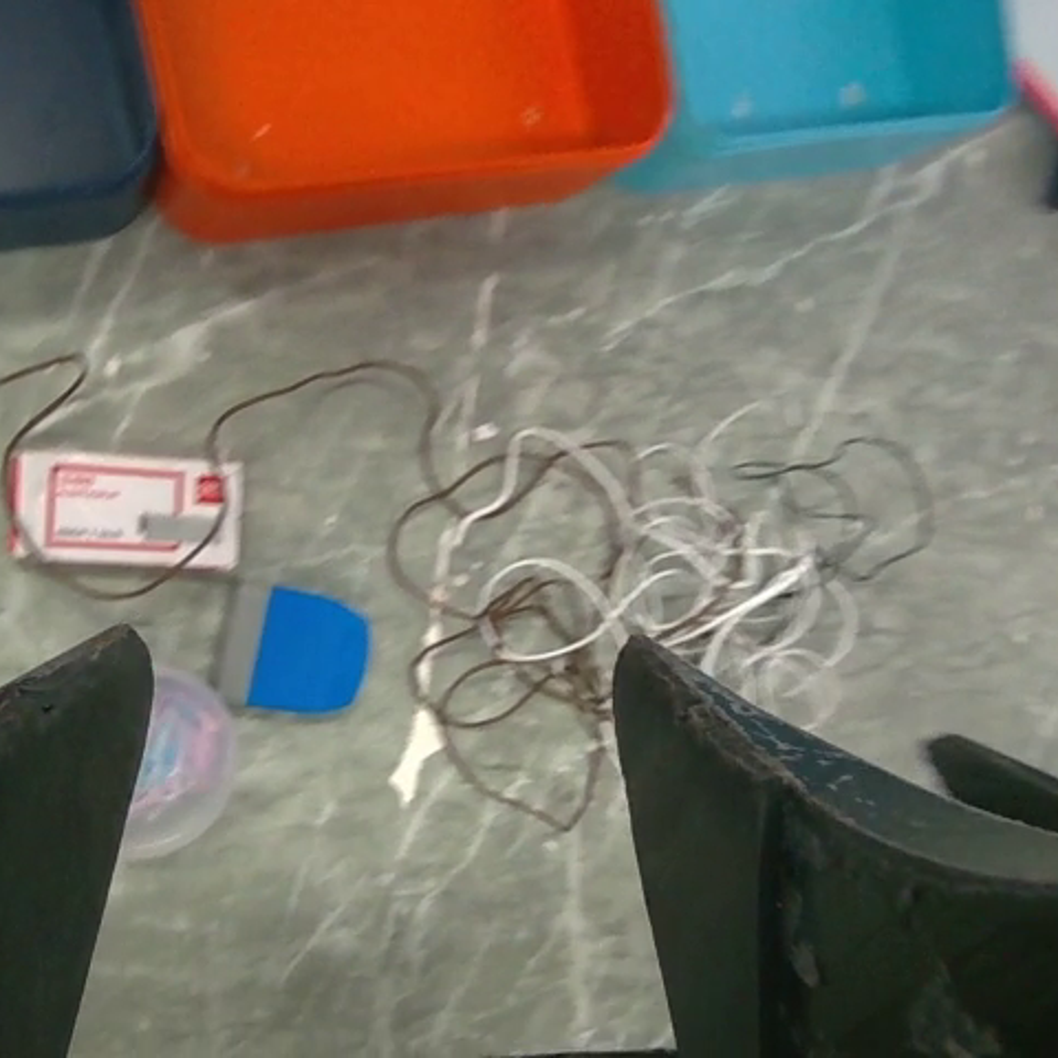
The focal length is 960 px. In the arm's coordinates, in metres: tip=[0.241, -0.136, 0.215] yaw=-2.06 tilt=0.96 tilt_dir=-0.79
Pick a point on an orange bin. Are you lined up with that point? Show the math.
Orange bin: pixel (360, 111)
Spot straight below the gripper: (174, 587)
Offset right in the picture ~ 0.066 m
Offset up in the picture ~ 0.181 m
Picture right, in the arm's axes = (cos(yaw), sin(yaw)) = (cos(-2.06), sin(-2.06)) = (-0.470, -0.883)
Picture up, in the arm's axes = (-sin(yaw), cos(yaw)) = (0.883, -0.470)
Move = offset right * picture right + offset up * picture up = 0.066 * (-0.470, -0.883) + 0.181 * (0.883, -0.470) = (0.129, -0.143) m
Target = tip + move = (0.241, -0.136) + (0.129, -0.143) = (0.370, -0.279) m
Length of the move = sqrt(0.129**2 + (-0.143)**2) = 0.193 m
Lined up (within 0.02 m)? 0.193 >= 0.02, so no
